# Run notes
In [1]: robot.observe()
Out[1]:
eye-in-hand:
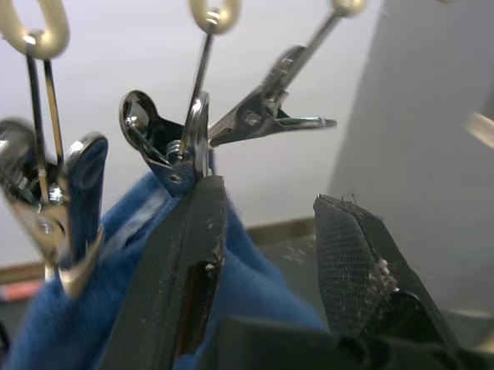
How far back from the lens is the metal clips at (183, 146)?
The depth is 9.5 cm.
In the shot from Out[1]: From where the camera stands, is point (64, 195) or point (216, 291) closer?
Looks like point (216, 291).
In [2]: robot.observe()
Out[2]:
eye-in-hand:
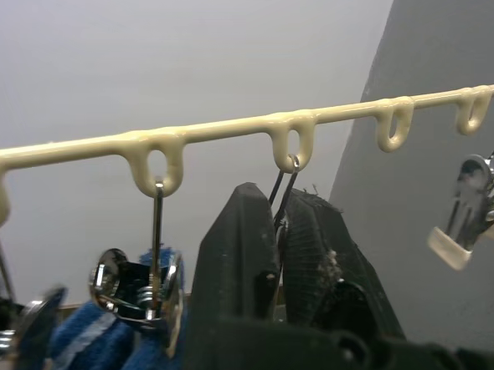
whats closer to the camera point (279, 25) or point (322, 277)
Point (322, 277) is the nearer one.
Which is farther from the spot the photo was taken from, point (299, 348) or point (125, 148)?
That's point (125, 148).
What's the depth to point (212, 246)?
Roughly 7.4 cm from the viewpoint.
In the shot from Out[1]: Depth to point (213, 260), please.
Somewhere near 6.6 cm.
